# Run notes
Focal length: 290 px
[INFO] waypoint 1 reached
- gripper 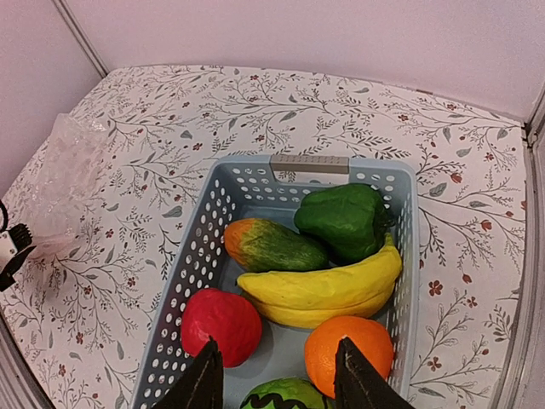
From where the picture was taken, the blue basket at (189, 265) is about 27 centimetres away.
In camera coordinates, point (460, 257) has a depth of 27 centimetres.
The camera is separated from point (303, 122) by 43 centimetres.
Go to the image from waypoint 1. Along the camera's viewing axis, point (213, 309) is 23 centimetres out.
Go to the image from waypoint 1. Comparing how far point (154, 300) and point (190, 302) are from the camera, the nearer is point (190, 302).
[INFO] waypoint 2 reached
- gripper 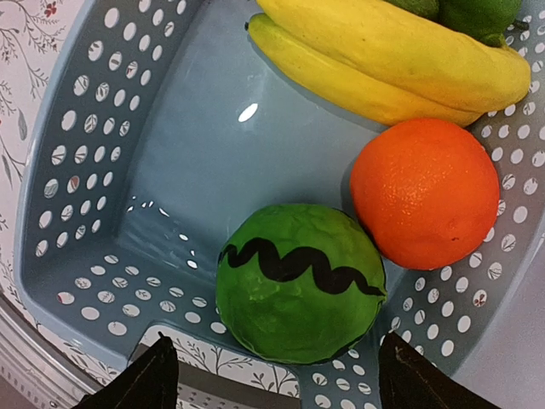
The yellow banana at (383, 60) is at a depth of 10 centimetres.
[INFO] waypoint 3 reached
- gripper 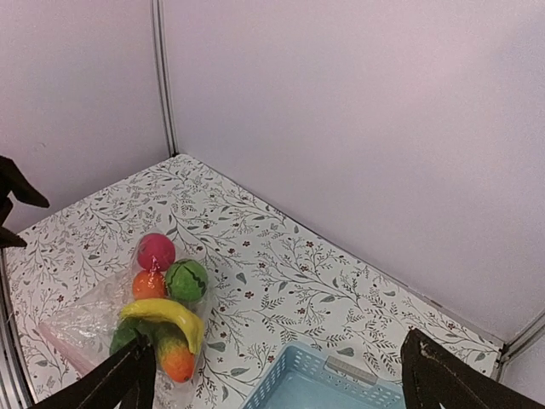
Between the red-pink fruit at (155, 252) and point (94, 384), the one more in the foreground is point (94, 384).
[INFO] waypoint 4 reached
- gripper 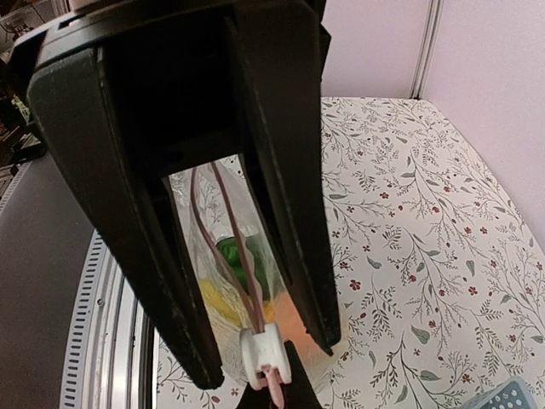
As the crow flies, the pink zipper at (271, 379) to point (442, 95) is 90 centimetres.
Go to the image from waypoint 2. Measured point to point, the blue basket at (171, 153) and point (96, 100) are 6 centimetres apart.
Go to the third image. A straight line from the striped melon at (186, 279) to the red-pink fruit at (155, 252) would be 8 centimetres long.
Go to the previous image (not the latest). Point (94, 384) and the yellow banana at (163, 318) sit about 42 centimetres from each other.
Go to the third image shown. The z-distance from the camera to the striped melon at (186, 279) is 47 centimetres.
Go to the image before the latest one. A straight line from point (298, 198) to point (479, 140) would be 44 centimetres long.
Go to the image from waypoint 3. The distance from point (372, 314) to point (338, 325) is 7 centimetres.
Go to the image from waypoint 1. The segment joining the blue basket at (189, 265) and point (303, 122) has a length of 28 centimetres.
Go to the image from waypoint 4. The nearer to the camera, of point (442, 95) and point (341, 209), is point (341, 209).
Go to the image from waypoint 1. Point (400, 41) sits 39 centimetres from the camera.
